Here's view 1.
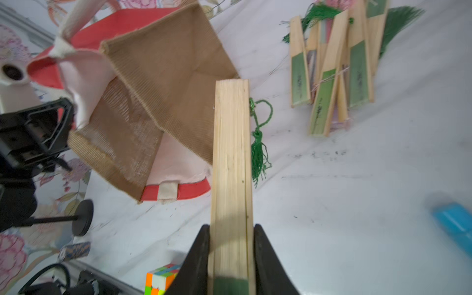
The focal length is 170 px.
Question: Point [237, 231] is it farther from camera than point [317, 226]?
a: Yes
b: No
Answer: b: No

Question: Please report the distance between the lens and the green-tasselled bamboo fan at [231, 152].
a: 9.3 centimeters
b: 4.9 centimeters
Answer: a: 9.3 centimeters

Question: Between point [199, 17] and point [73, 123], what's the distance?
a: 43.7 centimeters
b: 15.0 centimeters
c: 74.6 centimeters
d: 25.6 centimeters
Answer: d: 25.6 centimeters

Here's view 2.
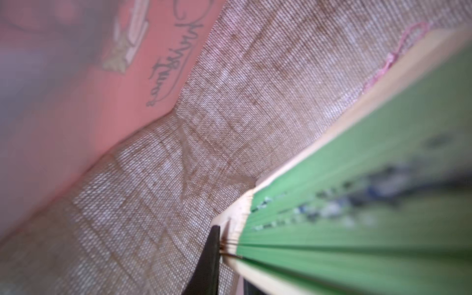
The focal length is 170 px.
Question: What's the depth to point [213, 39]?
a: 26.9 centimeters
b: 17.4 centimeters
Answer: b: 17.4 centimeters

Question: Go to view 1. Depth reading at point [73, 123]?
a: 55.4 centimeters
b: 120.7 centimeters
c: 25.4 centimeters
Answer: c: 25.4 centimeters

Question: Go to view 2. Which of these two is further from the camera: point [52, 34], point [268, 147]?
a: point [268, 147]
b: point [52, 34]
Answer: a: point [268, 147]

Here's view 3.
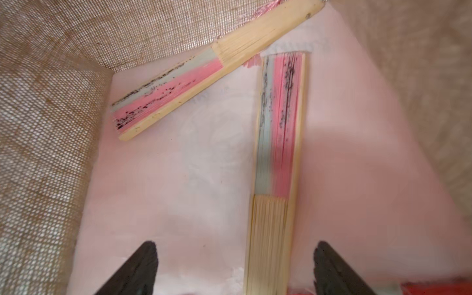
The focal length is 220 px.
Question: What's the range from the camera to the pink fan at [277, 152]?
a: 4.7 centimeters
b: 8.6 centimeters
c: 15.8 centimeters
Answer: c: 15.8 centimeters

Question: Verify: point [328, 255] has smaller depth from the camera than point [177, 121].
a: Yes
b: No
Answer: a: Yes

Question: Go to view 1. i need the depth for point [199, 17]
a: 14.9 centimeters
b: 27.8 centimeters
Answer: b: 27.8 centimeters

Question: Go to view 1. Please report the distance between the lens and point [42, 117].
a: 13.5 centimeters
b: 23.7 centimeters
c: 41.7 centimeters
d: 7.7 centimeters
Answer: b: 23.7 centimeters

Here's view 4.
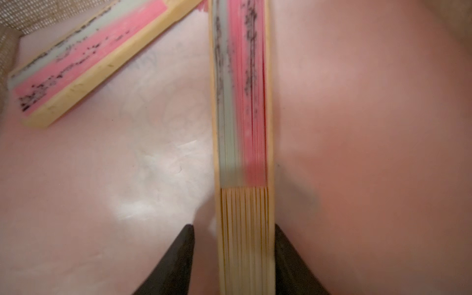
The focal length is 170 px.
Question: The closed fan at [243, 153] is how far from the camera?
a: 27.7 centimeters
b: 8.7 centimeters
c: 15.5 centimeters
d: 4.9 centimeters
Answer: b: 8.7 centimeters

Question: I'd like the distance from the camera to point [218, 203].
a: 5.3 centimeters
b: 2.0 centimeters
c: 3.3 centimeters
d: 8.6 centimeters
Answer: d: 8.6 centimeters

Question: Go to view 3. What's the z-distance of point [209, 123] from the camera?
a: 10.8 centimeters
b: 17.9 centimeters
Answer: b: 17.9 centimeters

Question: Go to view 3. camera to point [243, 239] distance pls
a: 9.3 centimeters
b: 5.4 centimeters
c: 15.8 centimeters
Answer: c: 15.8 centimeters

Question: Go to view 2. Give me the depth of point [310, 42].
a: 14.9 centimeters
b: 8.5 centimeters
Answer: a: 14.9 centimeters

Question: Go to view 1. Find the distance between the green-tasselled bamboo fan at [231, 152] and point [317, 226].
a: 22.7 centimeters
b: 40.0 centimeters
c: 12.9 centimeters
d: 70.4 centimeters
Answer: a: 22.7 centimeters

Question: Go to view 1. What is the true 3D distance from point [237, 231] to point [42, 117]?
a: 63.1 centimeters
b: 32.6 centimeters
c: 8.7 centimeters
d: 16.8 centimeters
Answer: b: 32.6 centimeters

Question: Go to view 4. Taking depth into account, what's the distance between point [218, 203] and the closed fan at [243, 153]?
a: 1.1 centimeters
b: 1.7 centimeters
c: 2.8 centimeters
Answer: c: 2.8 centimeters

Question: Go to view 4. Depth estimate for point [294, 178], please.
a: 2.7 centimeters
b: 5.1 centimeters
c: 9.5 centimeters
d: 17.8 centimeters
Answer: c: 9.5 centimeters

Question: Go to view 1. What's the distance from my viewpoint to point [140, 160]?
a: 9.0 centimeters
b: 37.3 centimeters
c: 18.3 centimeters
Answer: b: 37.3 centimeters

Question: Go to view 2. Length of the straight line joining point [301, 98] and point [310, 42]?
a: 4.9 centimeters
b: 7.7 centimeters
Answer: a: 4.9 centimeters

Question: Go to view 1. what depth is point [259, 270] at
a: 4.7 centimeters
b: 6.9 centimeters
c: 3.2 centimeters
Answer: b: 6.9 centimeters

